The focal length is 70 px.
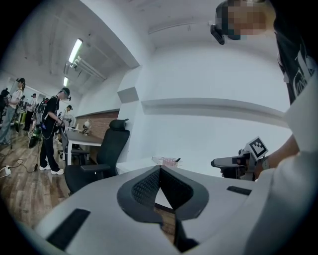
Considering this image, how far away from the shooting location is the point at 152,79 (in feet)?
3.65

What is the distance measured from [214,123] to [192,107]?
12.98 inches

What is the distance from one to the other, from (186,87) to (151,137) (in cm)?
82.4

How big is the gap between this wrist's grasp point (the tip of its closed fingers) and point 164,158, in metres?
0.68

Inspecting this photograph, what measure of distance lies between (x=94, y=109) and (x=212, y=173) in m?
3.08

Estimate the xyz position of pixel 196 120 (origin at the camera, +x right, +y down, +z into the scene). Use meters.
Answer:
(0.464, -0.083, 0.856)

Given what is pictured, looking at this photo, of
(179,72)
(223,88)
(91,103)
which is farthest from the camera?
(91,103)

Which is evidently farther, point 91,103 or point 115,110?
point 91,103

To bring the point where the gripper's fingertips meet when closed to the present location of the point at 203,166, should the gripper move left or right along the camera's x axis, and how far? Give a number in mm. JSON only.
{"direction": "right", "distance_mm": 491}

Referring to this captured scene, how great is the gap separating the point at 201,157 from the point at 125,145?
0.97m

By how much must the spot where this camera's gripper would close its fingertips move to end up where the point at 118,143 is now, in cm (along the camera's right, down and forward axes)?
(-47.8, 12.8, 69.1)

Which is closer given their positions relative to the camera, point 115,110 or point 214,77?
point 214,77

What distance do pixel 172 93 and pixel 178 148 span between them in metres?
0.69

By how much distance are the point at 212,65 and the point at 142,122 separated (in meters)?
1.38

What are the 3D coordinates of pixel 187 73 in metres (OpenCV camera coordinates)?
(0.405, -0.747, 0.877)

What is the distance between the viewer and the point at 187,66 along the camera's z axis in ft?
2.99

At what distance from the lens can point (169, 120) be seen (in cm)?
100.0

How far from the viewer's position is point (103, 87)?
2061 millimetres

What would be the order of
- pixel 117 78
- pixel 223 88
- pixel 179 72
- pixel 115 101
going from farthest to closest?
pixel 117 78 → pixel 115 101 → pixel 179 72 → pixel 223 88

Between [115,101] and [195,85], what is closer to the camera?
[195,85]

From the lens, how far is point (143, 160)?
66.1 cm

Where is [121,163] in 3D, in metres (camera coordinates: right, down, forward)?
(-0.272, 0.258, 0.474)

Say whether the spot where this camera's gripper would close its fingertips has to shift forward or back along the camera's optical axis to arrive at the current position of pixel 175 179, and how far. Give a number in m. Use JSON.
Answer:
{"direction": "back", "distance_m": 0.038}

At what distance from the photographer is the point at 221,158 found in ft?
0.64

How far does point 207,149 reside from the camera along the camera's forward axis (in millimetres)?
748

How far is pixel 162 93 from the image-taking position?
0.95 m

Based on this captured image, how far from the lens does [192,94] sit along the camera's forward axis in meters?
0.79
